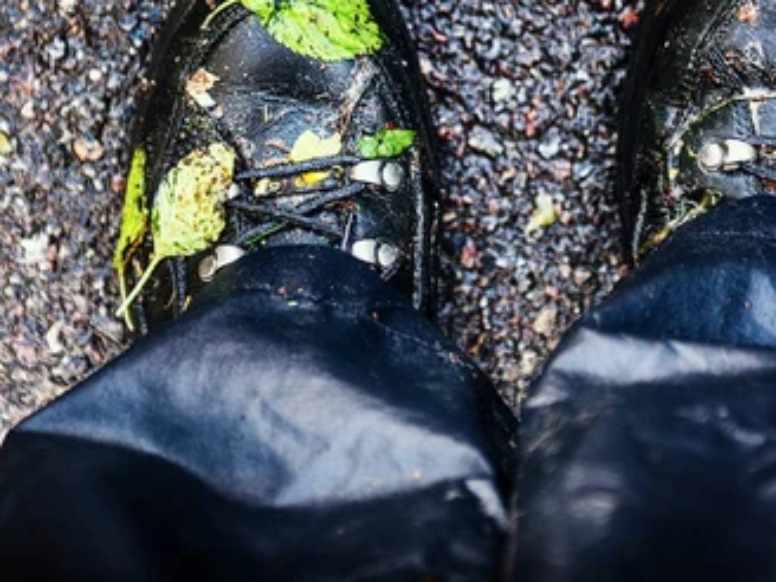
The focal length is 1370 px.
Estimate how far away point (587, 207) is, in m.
0.491
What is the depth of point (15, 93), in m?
0.483
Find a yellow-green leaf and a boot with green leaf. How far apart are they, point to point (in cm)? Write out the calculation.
Yellow-green leaf: pixel (185, 211), depth: about 46.8 cm
Boot with green leaf: pixel (275, 126), depth: about 47.0 cm
Offset in the image plane: about 4.2 cm
Depth offset = 47.0 - 46.8 = 0.2 cm
Straight-line distance = sqrt(offset in the image plane^2 + depth offset^2) = sqrt(4.2^2 + 0.2^2) = 4.2 cm
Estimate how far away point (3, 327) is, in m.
0.492
